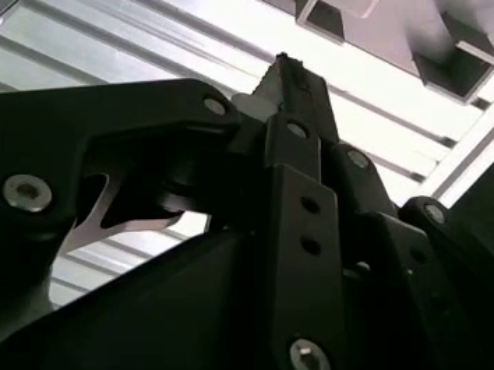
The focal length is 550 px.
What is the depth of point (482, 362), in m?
0.08
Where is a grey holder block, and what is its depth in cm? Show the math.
Location: (457, 77)
Edge pixels: (436, 89), (477, 31)
Apparent span = √((477 − 436)² + (89 − 31)²) = 71 px
Real span ≈ 4.5 cm
Depth = focal length × real span ÷ apparent span = 550 × 4.5 ÷ 71 = 34.9 cm
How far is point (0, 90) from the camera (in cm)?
42.6
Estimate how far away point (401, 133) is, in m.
0.43
